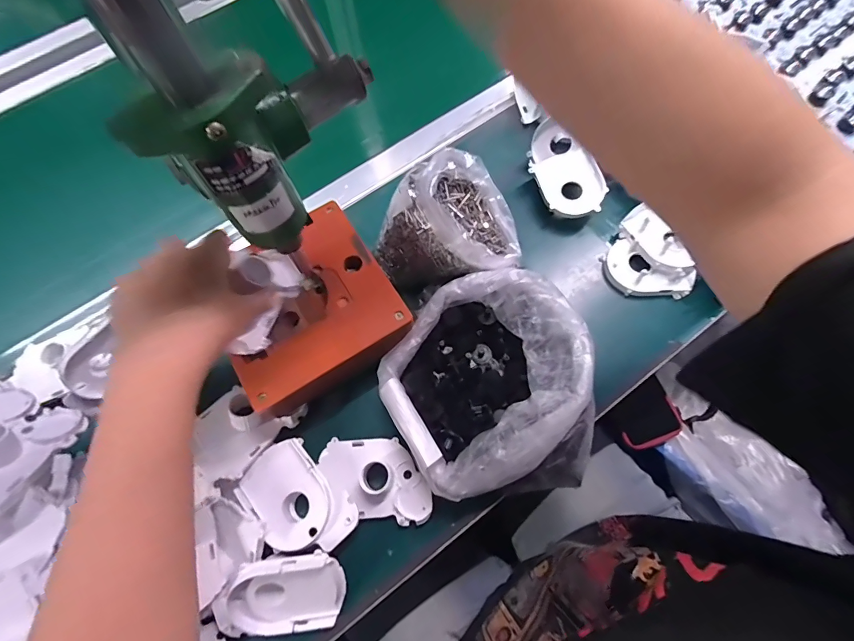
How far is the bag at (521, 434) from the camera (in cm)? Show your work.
Opposite edges: (485, 271), (485, 493)
Real size: about 20.1 cm
Size in pixels = 493 - 271 = 222 px
Focal length: about 400 px
Depth = focal length * real size / size in pixels = 400 * 20.1 / 222 = 36.2 cm
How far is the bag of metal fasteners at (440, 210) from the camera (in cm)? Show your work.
Opposite edges: (375, 254), (514, 222)
Real size: about 14.1 cm
Size in pixels = sqrt((514 - 375)^2 + (254 - 222)^2) = 143 px
Depth = focal length * real size / size in pixels = 400 * 14.1 / 143 = 39.4 cm
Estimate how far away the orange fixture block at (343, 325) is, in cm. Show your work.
Opposite edges: (231, 364), (377, 264)
Real size: about 16.4 cm
Size in pixels = sqrt((377 - 231)^2 + (364 - 264)^2) = 177 px
Depth = focal length * real size / size in pixels = 400 * 16.4 / 177 = 37.1 cm
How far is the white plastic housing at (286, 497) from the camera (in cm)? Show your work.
Opposite edges: (257, 458), (334, 548)
Real size: about 10.1 cm
Size in pixels = sqrt((334 - 257)^2 + (548 - 458)^2) = 118 px
Depth = focal length * real size / size in pixels = 400 * 10.1 / 118 = 34.2 cm
